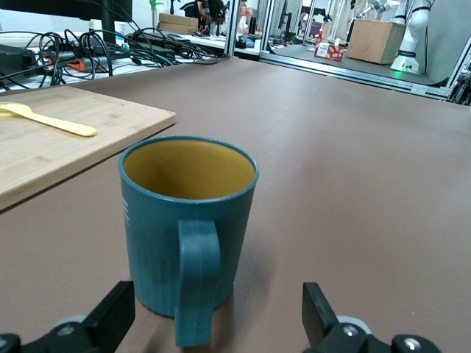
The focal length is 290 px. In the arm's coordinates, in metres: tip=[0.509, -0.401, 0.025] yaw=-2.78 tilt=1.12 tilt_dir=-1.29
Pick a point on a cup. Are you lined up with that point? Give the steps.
Cup: at (188, 232)
Going straight down, the gripper lands at: (214, 323)
Error right in the picture: about -0.019 m
Error up in the picture: about -0.009 m (measured in the arm's xy plane; from this camera angle, the point appears above the landing spot)
Picture right, in the arm's axes = (cos(yaw), sin(yaw)) = (cos(-2.78), sin(-2.78)) = (-0.935, -0.354)
Picture up, in the arm's axes = (-sin(yaw), cos(yaw)) = (0.354, -0.935)
Move = error right * picture right + error up * picture up = -0.019 * (-0.935, -0.354) + (-0.009) * (0.354, -0.935) = (0.015, 0.015) m
New position = tip + move = (0.509, -0.401) + (0.015, 0.015) = (0.524, -0.386) m
Distance to move = sqrt(0.015^2 + 0.015^2) = 0.021 m
Lined up (within 0.02 m)? 0.021 >= 0.02, so no
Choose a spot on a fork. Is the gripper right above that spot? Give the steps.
Fork: at (48, 120)
Going straight down, the gripper lands at: (214, 323)
Error right in the picture: about -0.234 m
Error up in the picture: about 0.252 m
Picture right, in the arm's axes = (cos(yaw), sin(yaw)) = (cos(-2.78), sin(-2.78)) = (-0.935, -0.354)
Picture up, in the arm's axes = (-sin(yaw), cos(yaw)) = (0.354, -0.935)
Move = error right * picture right + error up * picture up = -0.234 * (-0.935, -0.354) + 0.252 * (0.354, -0.935) = (0.308, -0.153) m
New position = tip + move = (0.509, -0.401) + (0.308, -0.153) = (0.817, -0.554) m
Distance to move = sqrt(0.308^2 + (-0.153)^2) = 0.344 m
Lined up (within 0.02 m)? 0.344 >= 0.02, so no
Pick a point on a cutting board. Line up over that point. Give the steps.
Cutting board: at (66, 144)
Going straight down, the gripper lands at: (214, 323)
Error right in the picture: about -0.187 m
Error up in the picture: about 0.200 m
Picture right, in the arm's axes = (cos(yaw), sin(yaw)) = (cos(-2.78), sin(-2.78)) = (-0.935, -0.354)
Picture up, in the arm's axes = (-sin(yaw), cos(yaw)) = (0.354, -0.935)
Move = error right * picture right + error up * picture up = -0.187 * (-0.935, -0.354) + 0.200 * (0.354, -0.935) = (0.246, -0.121) m
New position = tip + move = (0.509, -0.401) + (0.246, -0.121) = (0.755, -0.522) m
Distance to move = sqrt(0.246^2 + (-0.121)^2) = 0.274 m
Lined up before moving (within 0.02 m)? 0.274 >= 0.02, so no
